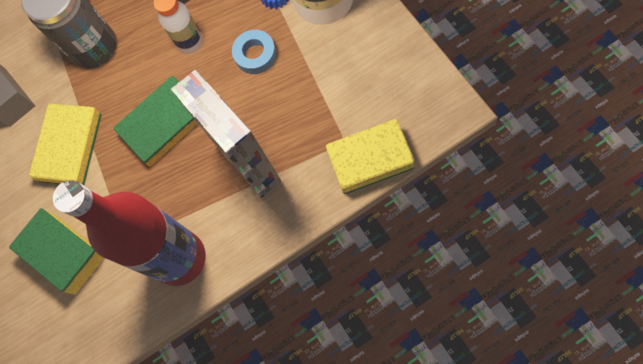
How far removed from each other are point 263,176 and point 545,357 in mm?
1091

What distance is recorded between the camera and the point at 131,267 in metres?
0.739

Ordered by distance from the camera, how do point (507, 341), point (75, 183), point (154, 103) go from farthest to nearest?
1. point (507, 341)
2. point (154, 103)
3. point (75, 183)

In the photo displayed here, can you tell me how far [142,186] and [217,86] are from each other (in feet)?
0.587

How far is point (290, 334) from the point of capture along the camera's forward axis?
5.647 feet

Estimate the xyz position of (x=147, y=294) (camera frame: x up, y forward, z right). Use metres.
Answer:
(-0.149, 0.878, -0.230)

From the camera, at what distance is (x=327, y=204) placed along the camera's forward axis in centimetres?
88.4

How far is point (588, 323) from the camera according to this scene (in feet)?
5.370

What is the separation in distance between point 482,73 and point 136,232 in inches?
54.79

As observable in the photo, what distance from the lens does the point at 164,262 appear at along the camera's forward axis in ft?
2.512

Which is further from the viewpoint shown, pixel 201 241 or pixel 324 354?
pixel 324 354

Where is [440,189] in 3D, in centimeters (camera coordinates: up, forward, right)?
(-2.1, 178.4, 31.9)

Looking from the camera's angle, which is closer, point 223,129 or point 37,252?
point 223,129

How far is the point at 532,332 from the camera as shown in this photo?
5.404 feet

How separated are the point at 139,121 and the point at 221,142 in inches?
9.91

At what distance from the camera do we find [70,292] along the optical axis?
0.874m

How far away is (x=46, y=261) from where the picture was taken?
0.869m
